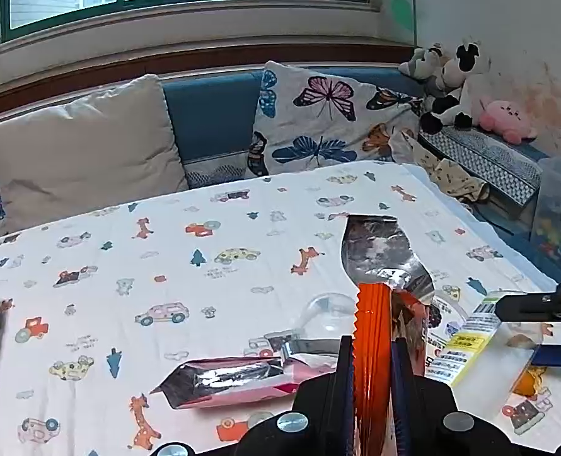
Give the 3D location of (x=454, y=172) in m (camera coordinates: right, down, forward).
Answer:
(0.552, -0.185, 1.149)

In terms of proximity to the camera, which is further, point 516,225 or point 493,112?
point 493,112

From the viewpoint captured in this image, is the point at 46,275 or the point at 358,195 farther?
the point at 358,195

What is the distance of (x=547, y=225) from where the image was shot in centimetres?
86.4

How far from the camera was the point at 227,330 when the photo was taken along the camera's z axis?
13.52 inches

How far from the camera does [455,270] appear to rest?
40.0cm

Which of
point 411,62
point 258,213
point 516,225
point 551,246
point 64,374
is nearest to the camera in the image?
point 64,374

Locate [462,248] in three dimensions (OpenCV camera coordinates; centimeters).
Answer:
(22.2, 2.4, 43.7)

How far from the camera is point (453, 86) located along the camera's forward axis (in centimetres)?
127.7

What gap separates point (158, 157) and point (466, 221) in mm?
905

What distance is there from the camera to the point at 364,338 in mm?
107

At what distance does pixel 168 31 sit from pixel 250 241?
1607 mm

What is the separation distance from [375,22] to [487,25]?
84.5 centimetres

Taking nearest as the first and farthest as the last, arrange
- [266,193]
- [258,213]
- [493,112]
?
[258,213] → [266,193] → [493,112]

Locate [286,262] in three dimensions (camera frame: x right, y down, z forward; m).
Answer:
(0.006, 0.038, 0.427)

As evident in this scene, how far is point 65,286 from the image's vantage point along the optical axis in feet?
1.32

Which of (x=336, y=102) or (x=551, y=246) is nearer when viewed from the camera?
(x=551, y=246)

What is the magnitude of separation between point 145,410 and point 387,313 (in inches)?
9.65

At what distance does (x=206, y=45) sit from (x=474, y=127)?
1.15m

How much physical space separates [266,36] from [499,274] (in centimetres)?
171.0

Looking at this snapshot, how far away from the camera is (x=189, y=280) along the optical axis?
40.4cm

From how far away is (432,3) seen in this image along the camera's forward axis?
1455mm

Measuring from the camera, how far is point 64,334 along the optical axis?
341 mm
